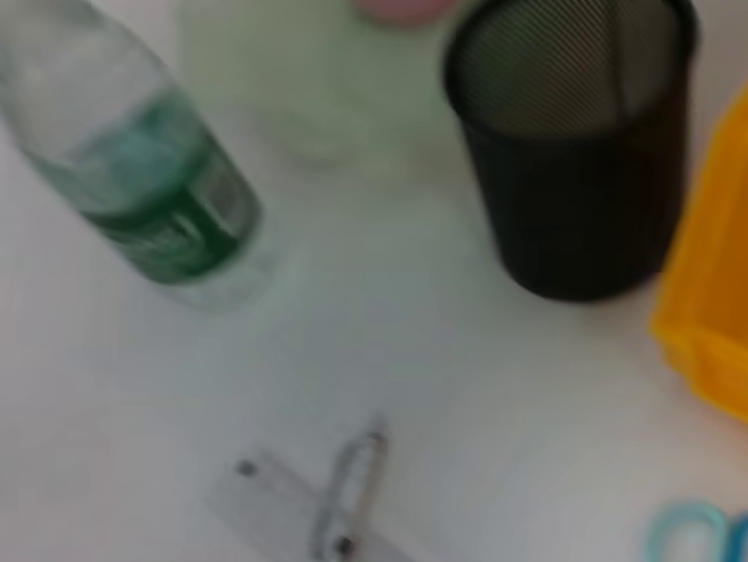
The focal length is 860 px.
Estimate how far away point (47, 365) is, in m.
0.394
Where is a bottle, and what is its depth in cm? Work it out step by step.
Pixel: (137, 170)
Edge pixels: (54, 187), (170, 75)
Size in pixels = sqrt((170 - 54)^2 + (187 - 75)^2) = 161 px
Actual size: about 5.8 cm
Depth = focal length * actual size / size in pixels = 860 * 5.8 / 161 = 31.0 cm
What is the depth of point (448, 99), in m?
0.276
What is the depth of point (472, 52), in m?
0.299
